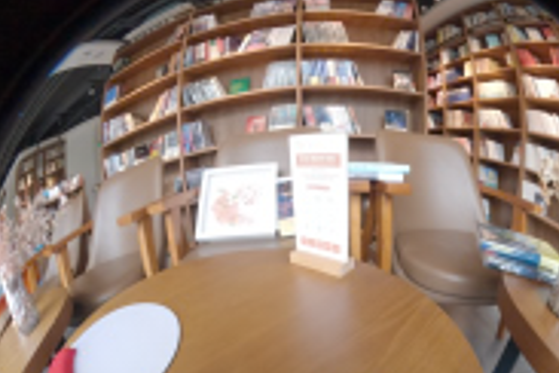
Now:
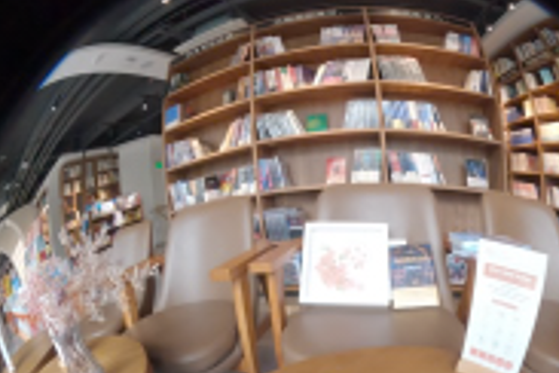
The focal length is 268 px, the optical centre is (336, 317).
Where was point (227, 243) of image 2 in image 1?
[142, 199]
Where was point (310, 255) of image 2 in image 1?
[206, 197]
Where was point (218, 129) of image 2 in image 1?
[149, 103]
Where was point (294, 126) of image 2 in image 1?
[216, 91]
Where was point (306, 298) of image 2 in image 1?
[202, 235]
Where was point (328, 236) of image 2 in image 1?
[223, 180]
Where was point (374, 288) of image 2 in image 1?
[262, 221]
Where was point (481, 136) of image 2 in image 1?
[401, 87]
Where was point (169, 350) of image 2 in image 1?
[89, 293]
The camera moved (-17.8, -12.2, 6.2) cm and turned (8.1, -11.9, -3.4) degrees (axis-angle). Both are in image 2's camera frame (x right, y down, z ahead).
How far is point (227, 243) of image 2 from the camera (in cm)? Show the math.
In image 1: (142, 199)
Lens distortion: too large to triangulate
Estimated depth ≈ 100.7 cm
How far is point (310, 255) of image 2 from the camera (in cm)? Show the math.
In image 1: (206, 197)
Lens distortion: too large to triangulate
Estimated depth ≈ 92.5 cm
